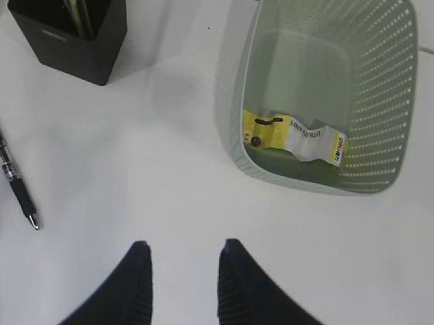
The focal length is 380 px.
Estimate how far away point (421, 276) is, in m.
0.416
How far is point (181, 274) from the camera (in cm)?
38.9
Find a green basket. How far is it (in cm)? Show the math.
Location: (236, 116)
Edges: (215, 97), (415, 97)
Span in the image = 415 − 215 = 200 px
True span ≈ 19.1 cm
Distance = focal length × true span / span in the image = 380 × 19.1 / 200 = 36.3 cm
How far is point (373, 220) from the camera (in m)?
0.420
